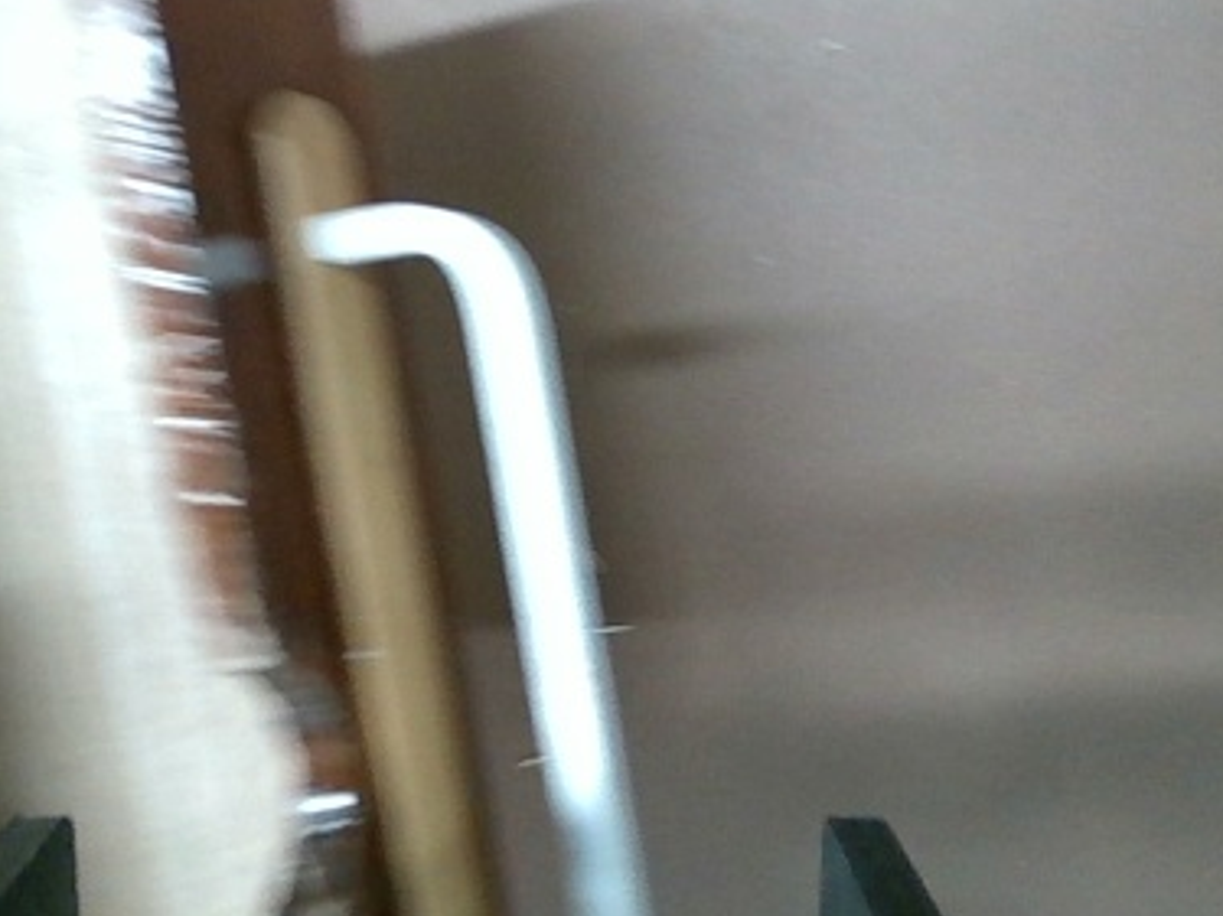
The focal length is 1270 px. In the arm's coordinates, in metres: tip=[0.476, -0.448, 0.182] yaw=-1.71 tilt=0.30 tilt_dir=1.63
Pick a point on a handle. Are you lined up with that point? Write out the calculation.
Handle: pixel (565, 682)
Spot straight below the gripper: (557, 691)
Error right in the picture ~ 0.002 m
Error up in the picture ~ 0.002 m
Picture right, in the arm's axes = (cos(yaw), sin(yaw)) = (cos(-1.71), sin(-1.71)) = (-0.139, -0.990)
Picture up, in the arm's axes = (-sin(yaw), cos(yaw)) = (0.990, -0.139)
Move = error right * picture right + error up * picture up = 0.002 * (-0.139, -0.990) + 0.002 * (0.990, -0.139) = (0.002, -0.002) m
Goal = tip + move = (0.476, -0.448) + (0.002, -0.002) = (0.478, -0.450) m
Length of the move = sqrt(0.002**2 + (-0.002)**2) = 0.003 m
Lined up (within 0.02 m)? 0.003 < 0.02, so yes
